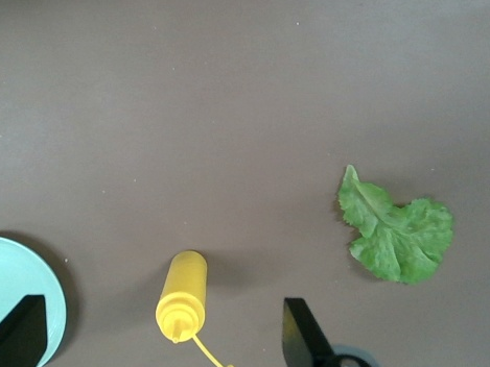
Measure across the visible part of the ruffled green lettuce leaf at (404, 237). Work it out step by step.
Real size ≈ 13.7 cm
Endpoints: (343, 212), (443, 254)
Size in pixels = √((443 − 343)² + (254 − 212)²) = 108 px
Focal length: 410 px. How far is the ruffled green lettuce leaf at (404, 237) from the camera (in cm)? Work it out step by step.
Depth = focal length × real size / size in pixels = 410 × 13.7 / 108 = 52.0 cm
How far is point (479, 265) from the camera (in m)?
0.506
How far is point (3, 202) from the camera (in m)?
0.527
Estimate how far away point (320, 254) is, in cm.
51.4
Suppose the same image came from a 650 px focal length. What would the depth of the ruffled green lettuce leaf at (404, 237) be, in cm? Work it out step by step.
Depth = focal length × real size / size in pixels = 650 × 13.7 / 108 = 82.5 cm
